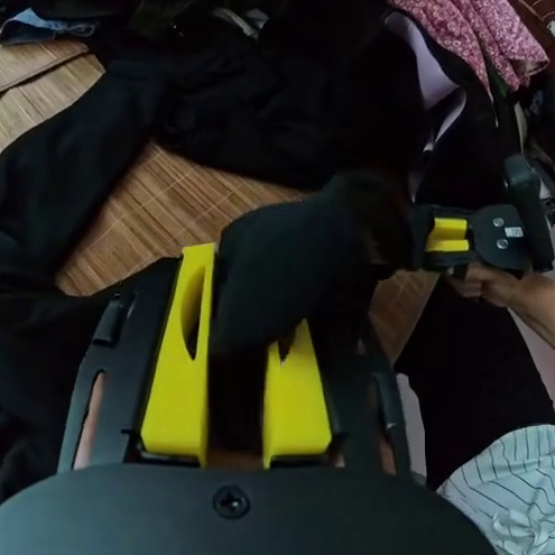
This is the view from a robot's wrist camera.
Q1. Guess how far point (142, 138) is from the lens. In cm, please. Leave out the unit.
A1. 46.9

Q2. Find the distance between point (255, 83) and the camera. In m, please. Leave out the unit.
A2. 0.535

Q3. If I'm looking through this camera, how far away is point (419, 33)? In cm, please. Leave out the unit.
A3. 34.1

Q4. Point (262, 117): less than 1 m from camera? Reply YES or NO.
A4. YES

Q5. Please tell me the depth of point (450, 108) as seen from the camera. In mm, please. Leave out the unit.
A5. 374

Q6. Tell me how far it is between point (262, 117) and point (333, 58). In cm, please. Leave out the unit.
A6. 16.6

